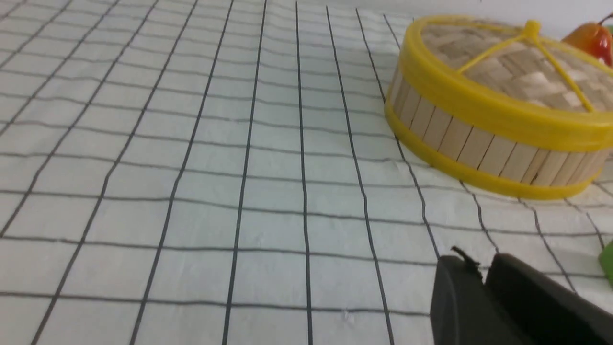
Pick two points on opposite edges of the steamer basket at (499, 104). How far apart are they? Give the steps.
Actual size ≈ 16.8 cm
Edge pixels: (479, 187), (530, 21)
Apparent size = sqrt((530 - 479)^2 + (187 - 21)^2) = 174 px
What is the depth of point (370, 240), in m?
0.310
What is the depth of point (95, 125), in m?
0.358
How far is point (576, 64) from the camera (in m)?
0.392
